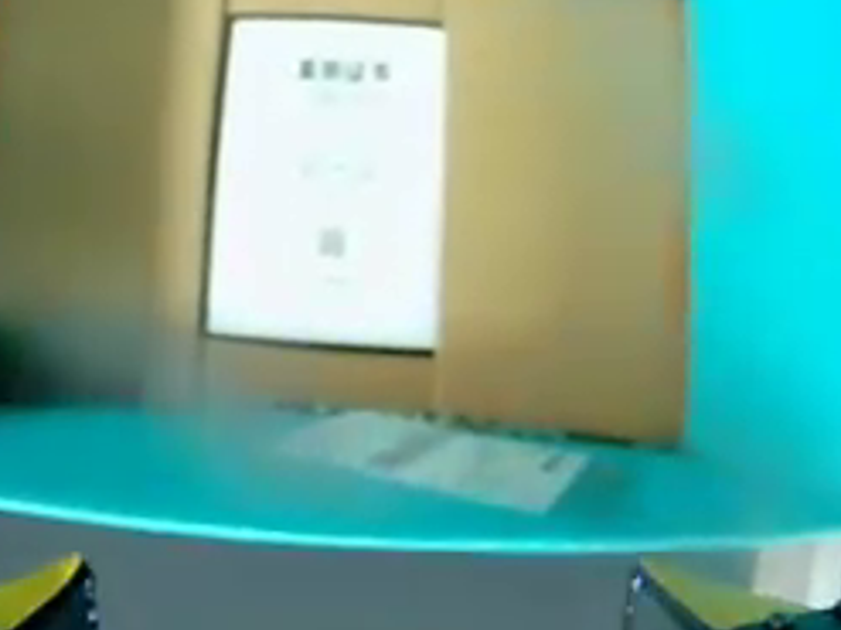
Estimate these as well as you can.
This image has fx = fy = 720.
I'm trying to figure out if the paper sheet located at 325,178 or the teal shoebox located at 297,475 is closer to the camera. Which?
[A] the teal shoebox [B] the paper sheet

A

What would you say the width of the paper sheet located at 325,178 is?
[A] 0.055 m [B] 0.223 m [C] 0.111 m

C

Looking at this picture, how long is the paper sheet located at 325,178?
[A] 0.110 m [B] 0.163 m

B

